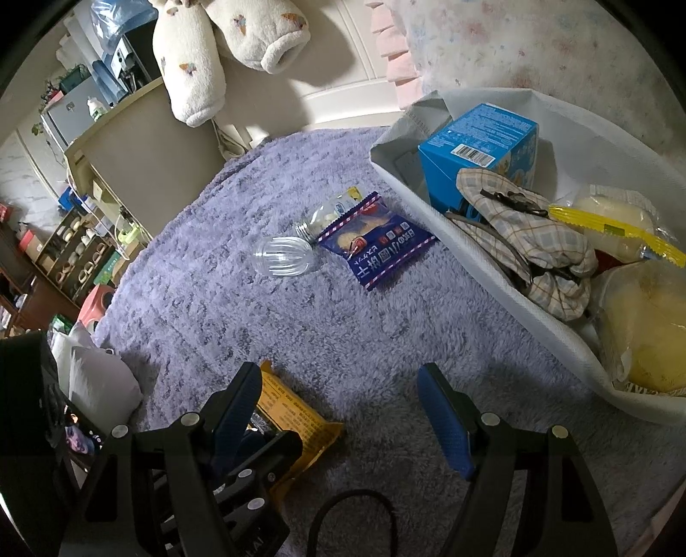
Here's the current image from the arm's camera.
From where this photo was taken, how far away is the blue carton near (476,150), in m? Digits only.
0.138
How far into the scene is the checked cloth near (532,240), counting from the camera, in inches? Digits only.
3.9
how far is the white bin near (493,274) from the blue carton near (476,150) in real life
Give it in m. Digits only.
0.092
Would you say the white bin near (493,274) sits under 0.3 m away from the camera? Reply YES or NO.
YES
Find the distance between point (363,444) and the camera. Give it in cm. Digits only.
14.6
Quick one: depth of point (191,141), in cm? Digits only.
53.8
